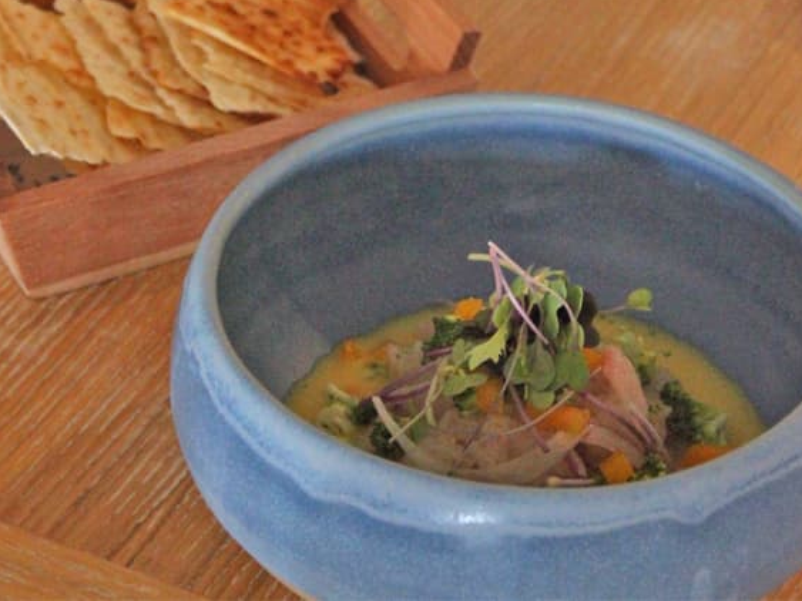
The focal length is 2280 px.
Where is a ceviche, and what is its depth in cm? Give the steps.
Position in the image: (527, 389)
Endpoints: (301, 380), (750, 406)
Span in pixels = sqrt((750 - 301)**2 + (406 - 380)**2) = 450 px
Actual span ~ 12.2 cm
Depth = focal length * actual span / span in pixels = 2280 * 12.2 / 450 = 61.8 cm
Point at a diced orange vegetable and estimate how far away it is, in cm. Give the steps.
Position in the image: (561, 419)
Endpoints: (527, 415), (589, 420)
Span in pixels = sqrt((589 - 527)**2 + (420 - 415)**2) = 62 px
Actual span ~ 1.7 cm
Depth = focal length * actual span / span in pixels = 2280 * 1.7 / 62 = 62.5 cm
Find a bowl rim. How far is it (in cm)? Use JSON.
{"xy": [495, 499], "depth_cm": 54.9}
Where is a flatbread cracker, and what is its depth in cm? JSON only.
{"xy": [29, 93], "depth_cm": 77.7}
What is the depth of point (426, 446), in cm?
60.9
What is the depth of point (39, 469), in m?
0.692
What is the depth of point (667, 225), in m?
0.688
